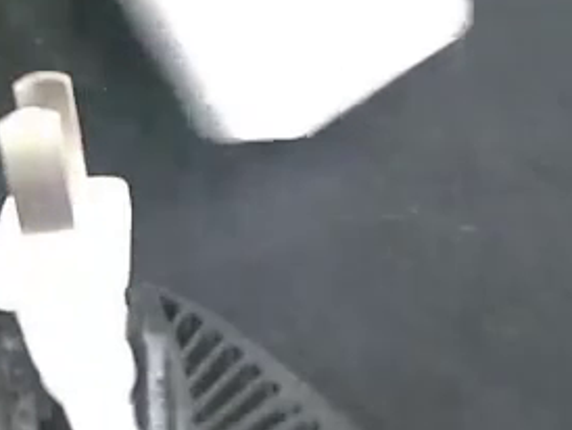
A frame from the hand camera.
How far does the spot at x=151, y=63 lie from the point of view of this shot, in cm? roughly 13.0 cm
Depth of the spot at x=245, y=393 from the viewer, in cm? roughly 10.6 cm
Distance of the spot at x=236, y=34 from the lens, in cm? roughly 11.5 cm
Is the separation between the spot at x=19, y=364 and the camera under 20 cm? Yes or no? yes
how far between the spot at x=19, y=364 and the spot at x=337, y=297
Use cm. roughly 5.1 cm
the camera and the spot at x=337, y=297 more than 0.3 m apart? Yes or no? no
